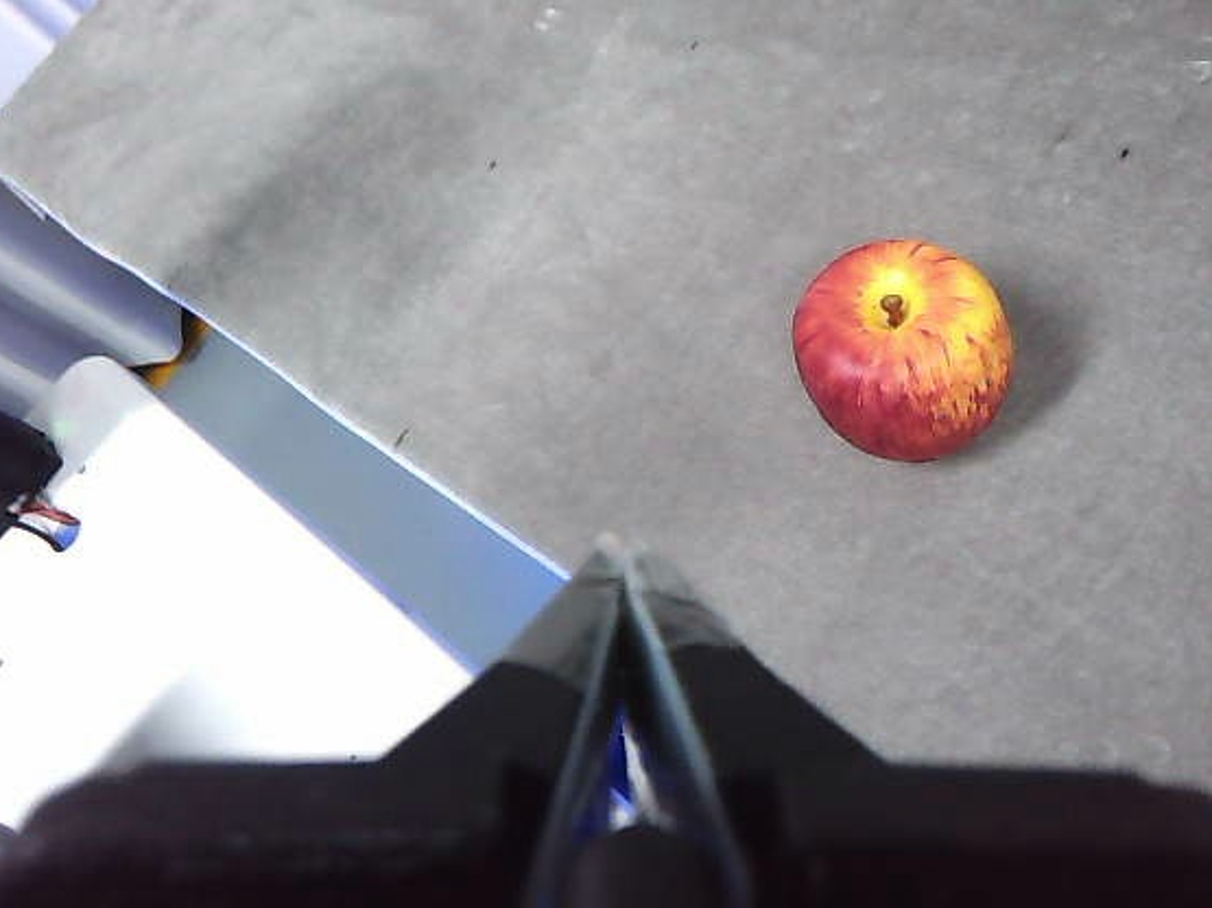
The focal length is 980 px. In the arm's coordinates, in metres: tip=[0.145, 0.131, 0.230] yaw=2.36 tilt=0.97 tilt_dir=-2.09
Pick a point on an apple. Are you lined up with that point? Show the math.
Apple: pixel (900, 330)
Spot straight below the gripper: (862, 814)
Offset right in the image ≈ 0.037 m
Offset up in the image ≈ 0.131 m
Image right, in the arm's axes = (cos(yaw), sin(yaw)) = (cos(2.36), sin(2.36)) = (-0.710, 0.704)
Image up, in the arm's axes = (-sin(yaw), cos(yaw)) = (-0.704, -0.710)
Move = offset right × image right + offset up × image up = 0.037 × (-0.710, 0.704) + 0.131 × (-0.704, -0.710) = (-0.118, -0.067) m
New position = tip + move = (0.145, 0.131) + (-0.118, -0.067) = (0.027, 0.064) m
Distance to move = √((-0.118)² + (-0.067)²) = 0.136 m
Lined up (within 0.02 m)? 0.136 ≥ 0.02, so no
